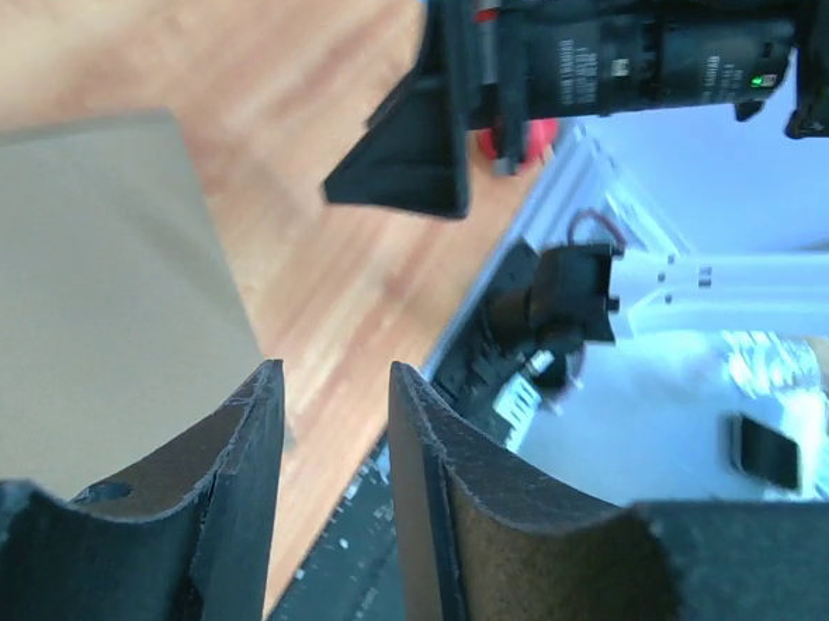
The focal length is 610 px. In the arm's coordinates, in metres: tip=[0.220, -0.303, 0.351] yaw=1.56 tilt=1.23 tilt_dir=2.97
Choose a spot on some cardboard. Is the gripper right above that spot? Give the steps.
Cardboard: at (79, 284)
Spot straight below the gripper: (140, 450)
Gap right in the image ≈ -0.057 m
Gap up in the image ≈ 0.117 m
Image right, in the arm's axes = (cos(yaw), sin(yaw)) = (cos(1.56), sin(1.56)) = (0.011, 1.000)
Image up, in the arm's axes = (-sin(yaw), cos(yaw)) = (-1.000, 0.011)
Move = gap right × image right + gap up × image up = -0.057 × (0.011, 1.000) + 0.117 × (-1.000, 0.011) = (-0.118, -0.056) m
Goal = tip + move = (0.220, -0.303) + (-0.118, -0.056) = (0.102, -0.359) m
Distance to move = √((-0.118)² + (-0.056)²) = 0.131 m
Lined up (within 0.02 m)? 0.131 ≥ 0.02, so no
